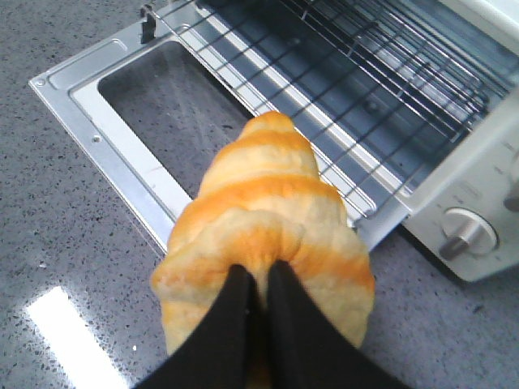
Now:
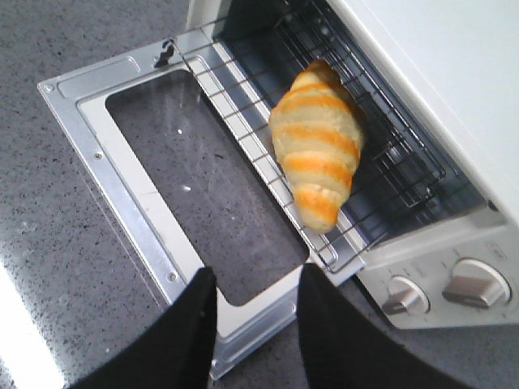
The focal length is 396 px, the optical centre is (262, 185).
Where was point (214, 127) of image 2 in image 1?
[218, 99]
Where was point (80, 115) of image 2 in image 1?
[74, 103]
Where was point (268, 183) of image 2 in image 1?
hidden
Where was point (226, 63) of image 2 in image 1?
[217, 25]
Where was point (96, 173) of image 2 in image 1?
[95, 157]
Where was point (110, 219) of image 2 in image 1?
[122, 207]
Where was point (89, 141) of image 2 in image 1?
[86, 126]
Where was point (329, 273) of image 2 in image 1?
[368, 224]
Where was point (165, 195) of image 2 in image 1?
[176, 175]
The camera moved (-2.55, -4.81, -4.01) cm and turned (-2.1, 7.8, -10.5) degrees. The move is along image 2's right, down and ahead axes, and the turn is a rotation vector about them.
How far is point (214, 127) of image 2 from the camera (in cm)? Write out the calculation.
In image 1: (218, 99)
Lens distortion: small
With the camera's turn undone = (218, 99) rotated by (2.1, -7.8, 10.5) degrees = (180, 70)
Shift in y = 70 - 127 = -57 px
Pixels from centre = 70 - 185 = -115 px
Depth = (focal length * move down - pixels from centre * move ahead) / shift = (396 * (-4.81) - (-115) * (-4.01)) / (-57) = (-1904.76 - 461.15) / (-57) = -2365.91 / (-57) = 41.5 cm
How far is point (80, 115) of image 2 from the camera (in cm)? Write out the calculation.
In image 1: (74, 103)
Lens distortion: small
With the camera's turn undone = (74, 103) rotated by (2.1, -7.8, 10.5) degrees = (23, 40)
Shift in y = 40 - 115 = -75 px
Pixels from centre = 40 - 185 = -145 px
Depth = (focal length * move down - pixels from centre * move ahead) / shift = (396 * (-4.81) - (-145) * (-4.01)) / (-75) = (-1904.76 - 581.45) / (-75) = -2486.21 / (-75) = 33.1 cm
